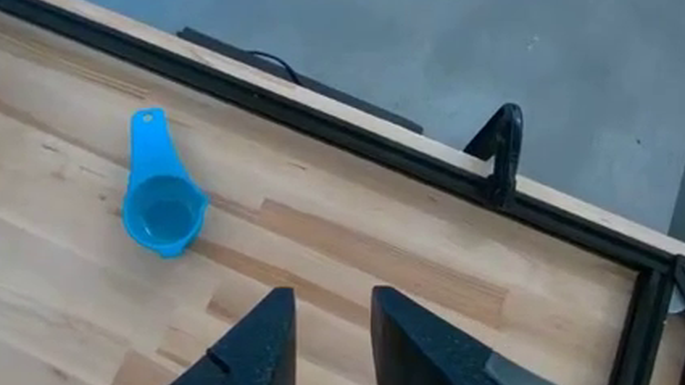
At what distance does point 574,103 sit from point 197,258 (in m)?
1.355

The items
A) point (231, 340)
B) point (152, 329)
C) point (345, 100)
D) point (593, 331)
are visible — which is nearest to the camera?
point (231, 340)

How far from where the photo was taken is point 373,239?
46.5 centimetres

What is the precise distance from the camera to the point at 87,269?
0.430 m

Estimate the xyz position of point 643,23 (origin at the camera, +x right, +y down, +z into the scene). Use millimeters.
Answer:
(869, -490, 1634)

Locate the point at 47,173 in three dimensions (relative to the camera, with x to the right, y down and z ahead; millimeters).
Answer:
(-270, -18, 452)

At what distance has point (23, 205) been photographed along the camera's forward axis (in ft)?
1.446

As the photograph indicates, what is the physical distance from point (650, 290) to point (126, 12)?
1478mm

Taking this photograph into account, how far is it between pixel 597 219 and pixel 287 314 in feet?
1.507

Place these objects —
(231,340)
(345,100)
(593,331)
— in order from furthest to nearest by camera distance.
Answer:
(345,100) → (593,331) → (231,340)

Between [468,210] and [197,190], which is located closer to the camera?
[197,190]

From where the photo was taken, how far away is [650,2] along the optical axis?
1659 mm

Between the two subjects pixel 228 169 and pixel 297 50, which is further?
pixel 297 50

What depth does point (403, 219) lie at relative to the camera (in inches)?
18.64

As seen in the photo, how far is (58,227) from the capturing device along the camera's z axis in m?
0.438

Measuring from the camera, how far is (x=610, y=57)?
1586 millimetres

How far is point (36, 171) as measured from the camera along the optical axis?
0.451m

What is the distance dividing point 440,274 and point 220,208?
0.203m

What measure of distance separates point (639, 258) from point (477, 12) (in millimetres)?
1267

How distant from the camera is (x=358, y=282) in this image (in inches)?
17.80

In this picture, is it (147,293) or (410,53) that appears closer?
(147,293)

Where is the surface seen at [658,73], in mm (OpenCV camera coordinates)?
(887, -335, 1587)

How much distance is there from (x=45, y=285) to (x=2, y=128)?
160 millimetres
